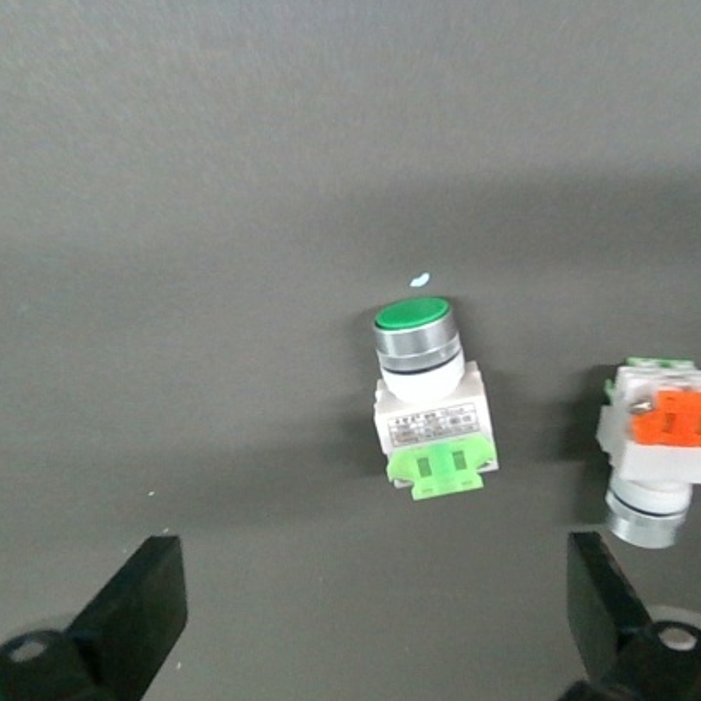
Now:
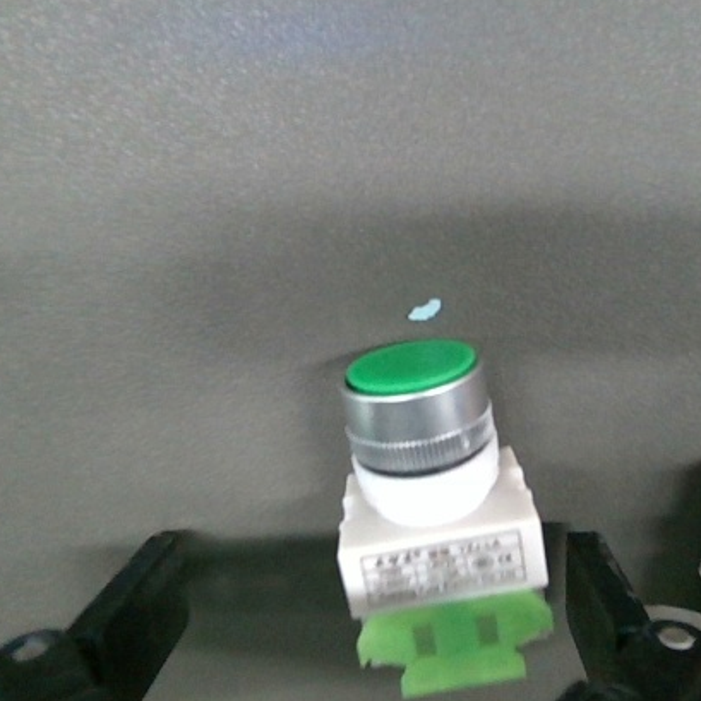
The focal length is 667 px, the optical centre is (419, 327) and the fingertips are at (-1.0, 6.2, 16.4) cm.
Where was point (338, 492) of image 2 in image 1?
[372, 389]
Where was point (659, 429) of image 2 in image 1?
[566, 347]
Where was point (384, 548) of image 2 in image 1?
[399, 413]
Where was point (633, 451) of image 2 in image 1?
[550, 362]
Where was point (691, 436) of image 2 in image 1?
[587, 351]
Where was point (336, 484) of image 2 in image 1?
[372, 384]
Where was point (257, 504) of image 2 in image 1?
[324, 398]
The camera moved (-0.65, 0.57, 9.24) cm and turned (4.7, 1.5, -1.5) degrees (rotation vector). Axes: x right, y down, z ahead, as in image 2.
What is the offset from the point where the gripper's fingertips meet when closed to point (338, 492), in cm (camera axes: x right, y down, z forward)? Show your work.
Same point in image 1: (372, 389)
Lens distortion: small
Corrected for the turn = (372, 389) rotated by (-4.7, -1.5, 1.5) degrees = (351, 443)
Parallax in y = 443 - 492 = -49 px
Pixels from centre = 443 - 327 = 116 px
Depth = (focal length * move down - pixels from centre * move ahead) / parallax = (667 * 0.57 - 116 * 9.24) / (-49) = (380.19 - 1071.84) / (-49) = -691.65 / (-49) = 14.1 cm
Right of the camera = (x - centre x) * depth / focal length = (338 - 419) * 14.1 / 667 = -1.7 cm
Down from the camera = (y - centre y) * depth / focal length = (492 - 327) * 14.1 / 667 = 3.5 cm
From the fingertips = (right, down, depth) - fingertips = (-1.7, 3.5, 14.1) - (-1.0, 6.2, 16.4) = (-0.7, -2.7, -2.3) cm
Between the fingers? no
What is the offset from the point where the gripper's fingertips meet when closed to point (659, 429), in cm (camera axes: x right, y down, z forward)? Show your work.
Same point in image 1: (566, 347)
Lens distortion: small
Corrected for the turn = (566, 347) rotated by (-4.7, -1.5, 1.5) degrees = (547, 405)
Parallax in x = 547 - 659 = -112 px
Pixels from centre = 547 - 419 = 128 px
Depth = (focal length * move right - pixels from centre * move ahead) / parallax = (667 * (-0.65) - 128 * 9.24) / (-112) = (-433.55 - 1182.72) / (-112) = -1616.27 / (-112) = 14.4 cm
Right of the camera = (x - centre x) * depth / focal length = (659 - 419) * 14.4 / 667 = 5.2 cm
Down from the camera = (y - centre y) * depth / focal length = (429 - 327) * 14.4 / 667 = 2.2 cm
From the fingertips = (right, down, depth) - fingertips = (5.2, 2.2, 14.4) - (-1.0, 6.2, 16.4) = (6.2, -4.0, -2.0) cm
Between the fingers? no
